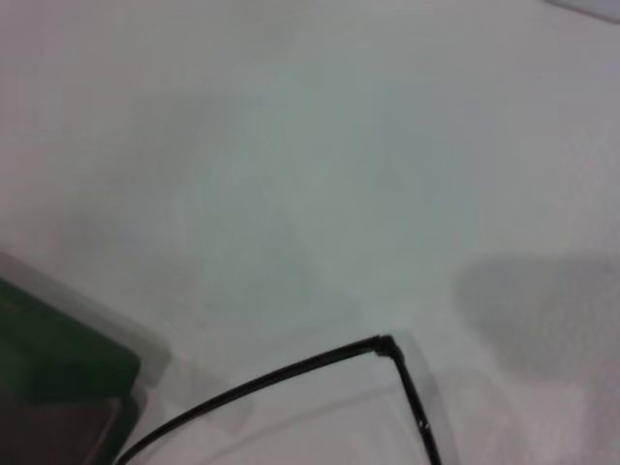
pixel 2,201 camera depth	33 cm.
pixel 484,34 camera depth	32 cm.
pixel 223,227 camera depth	30 cm.
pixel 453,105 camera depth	31 cm.
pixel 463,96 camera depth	31 cm.
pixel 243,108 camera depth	33 cm.
